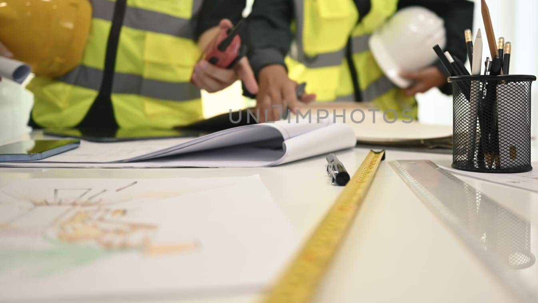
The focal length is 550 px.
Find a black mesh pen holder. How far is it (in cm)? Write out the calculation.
Location: (492, 123)
Endpoints: (491, 76), (493, 172)
Span in pixels = √((493 − 491)² + (172 − 76)²) = 96 px
True span ≈ 10.6 cm
Depth = focal length × true span ÷ span in pixels = 550 × 10.6 ÷ 96 = 60.7 cm
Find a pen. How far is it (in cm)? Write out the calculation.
Location: (459, 72)
Endpoints: (438, 46), (470, 99)
Span in pixels = √((470 − 438)² + (99 − 46)²) = 62 px
True span ≈ 7.2 cm
Depth = focal length × true span ÷ span in pixels = 550 × 7.2 ÷ 62 = 63.9 cm
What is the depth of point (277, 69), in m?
1.25
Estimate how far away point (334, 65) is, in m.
1.49
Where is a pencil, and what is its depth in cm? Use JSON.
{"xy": [489, 27], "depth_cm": 62.6}
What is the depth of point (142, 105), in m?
1.29
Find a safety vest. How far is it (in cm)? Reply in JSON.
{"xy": [341, 15], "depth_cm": 144.8}
